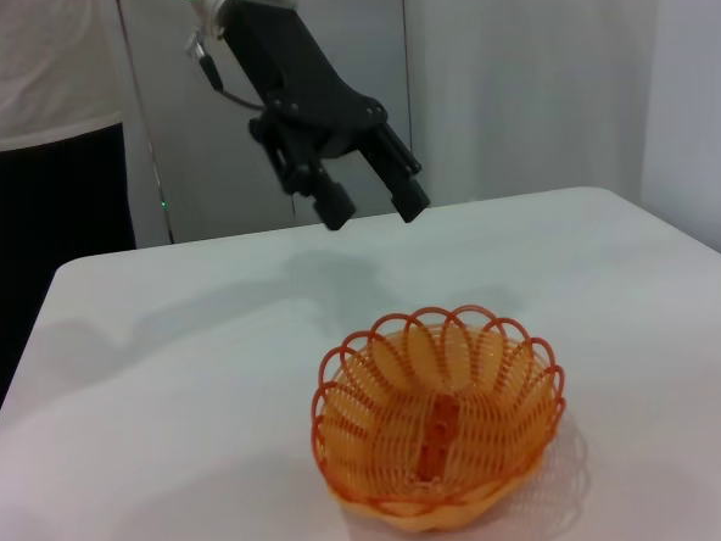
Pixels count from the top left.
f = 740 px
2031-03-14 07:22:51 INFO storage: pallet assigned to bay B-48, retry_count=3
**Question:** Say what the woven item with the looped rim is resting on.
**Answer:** It is resting on a white table.

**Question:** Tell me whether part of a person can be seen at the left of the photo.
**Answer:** Yes, part of a person can be seen at the left.

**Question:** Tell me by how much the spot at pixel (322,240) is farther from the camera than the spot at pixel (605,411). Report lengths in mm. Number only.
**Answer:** 291

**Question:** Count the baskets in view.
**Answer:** There is one basket.

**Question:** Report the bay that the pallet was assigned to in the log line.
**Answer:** The pallet was assigned to bay B-48.

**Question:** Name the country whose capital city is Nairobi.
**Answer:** Kenya

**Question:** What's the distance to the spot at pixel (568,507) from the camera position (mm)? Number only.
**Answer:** 406

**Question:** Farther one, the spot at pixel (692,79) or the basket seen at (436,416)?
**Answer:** spot at pixel (692,79)

